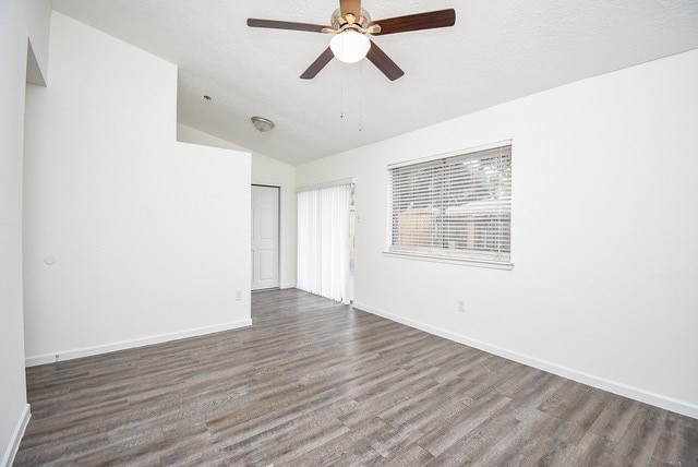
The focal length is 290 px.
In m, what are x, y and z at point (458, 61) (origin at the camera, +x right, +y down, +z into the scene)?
(0.94, -1.48, 2.53)

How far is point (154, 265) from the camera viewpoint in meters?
3.28

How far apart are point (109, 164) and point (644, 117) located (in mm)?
4764

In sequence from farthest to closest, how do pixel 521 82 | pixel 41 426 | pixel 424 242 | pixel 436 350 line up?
pixel 424 242 > pixel 436 350 > pixel 521 82 > pixel 41 426

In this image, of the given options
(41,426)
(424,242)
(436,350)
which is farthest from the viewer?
(424,242)

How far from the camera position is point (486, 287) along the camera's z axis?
3.12 meters

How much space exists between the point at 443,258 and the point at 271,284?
3846 millimetres

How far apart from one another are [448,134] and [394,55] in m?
1.24

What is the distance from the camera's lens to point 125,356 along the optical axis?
116 inches

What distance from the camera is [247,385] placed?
7.93ft

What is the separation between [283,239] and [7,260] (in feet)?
15.0

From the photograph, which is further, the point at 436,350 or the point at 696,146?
the point at 436,350

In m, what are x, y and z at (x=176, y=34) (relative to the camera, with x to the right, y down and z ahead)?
(-1.70, -1.96, 2.89)

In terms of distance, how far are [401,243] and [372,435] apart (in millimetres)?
2636

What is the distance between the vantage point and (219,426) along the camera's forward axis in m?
1.92

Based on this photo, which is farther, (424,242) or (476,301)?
(424,242)

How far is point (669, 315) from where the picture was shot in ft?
7.04

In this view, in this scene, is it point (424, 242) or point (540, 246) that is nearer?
point (540, 246)

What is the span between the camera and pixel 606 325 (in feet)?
7.85

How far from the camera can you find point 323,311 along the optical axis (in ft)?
15.0

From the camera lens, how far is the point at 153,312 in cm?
327

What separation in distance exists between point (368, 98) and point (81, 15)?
2.89m

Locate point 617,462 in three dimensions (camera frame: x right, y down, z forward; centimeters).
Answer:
(153, 130, 167)
